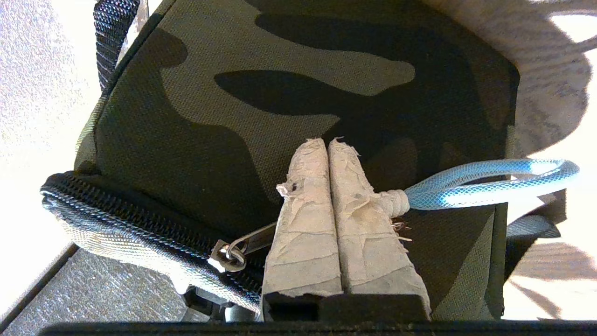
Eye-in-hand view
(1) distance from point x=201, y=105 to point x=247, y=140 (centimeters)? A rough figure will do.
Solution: Close to 3 centimeters.
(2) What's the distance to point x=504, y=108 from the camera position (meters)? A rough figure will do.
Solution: Roughly 0.19 meters from the viewpoint.
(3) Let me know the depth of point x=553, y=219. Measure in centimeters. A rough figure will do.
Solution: Around 26 centimeters.
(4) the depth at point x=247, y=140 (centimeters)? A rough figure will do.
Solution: About 14 centimeters.
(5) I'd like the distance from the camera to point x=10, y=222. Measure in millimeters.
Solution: Estimated at 349 millimeters.
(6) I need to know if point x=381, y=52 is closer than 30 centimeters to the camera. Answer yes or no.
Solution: Yes.
